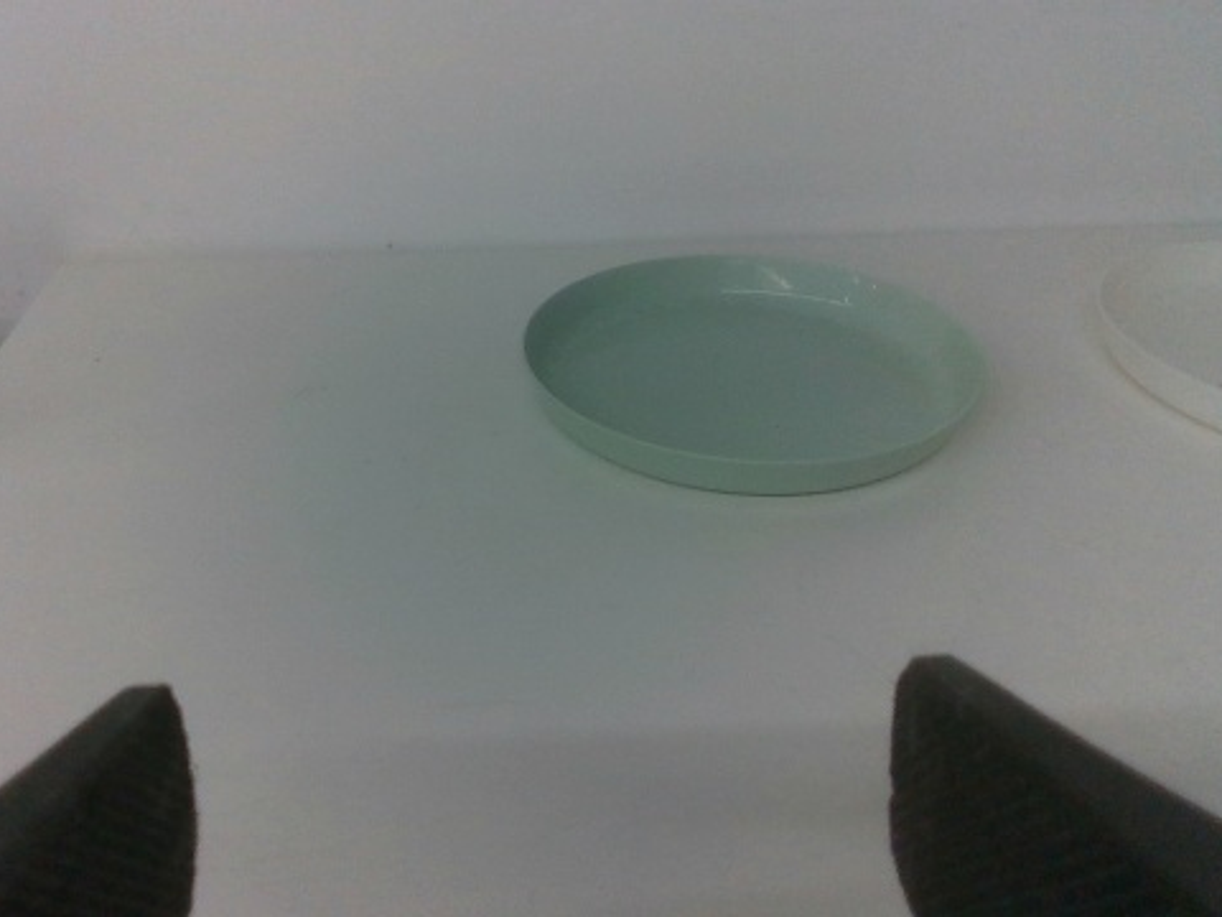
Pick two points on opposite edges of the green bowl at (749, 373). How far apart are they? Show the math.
True size ≈ 18.3 cm
Opposite edges: (535, 375), (983, 375)
Apparent size = 983 − 535 = 448 px
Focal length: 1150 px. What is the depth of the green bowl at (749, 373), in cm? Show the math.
Distance from the camera = focal length × true size ÷ apparent size = 1150 × 18.3 ÷ 448 = 47.0 cm
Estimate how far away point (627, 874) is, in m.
0.284
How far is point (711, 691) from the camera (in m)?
0.337
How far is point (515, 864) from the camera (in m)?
0.286
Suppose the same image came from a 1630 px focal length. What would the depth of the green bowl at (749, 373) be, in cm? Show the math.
Distance from the camera = focal length × true size ÷ apparent size = 1630 × 18.3 ÷ 448 = 66.6 cm
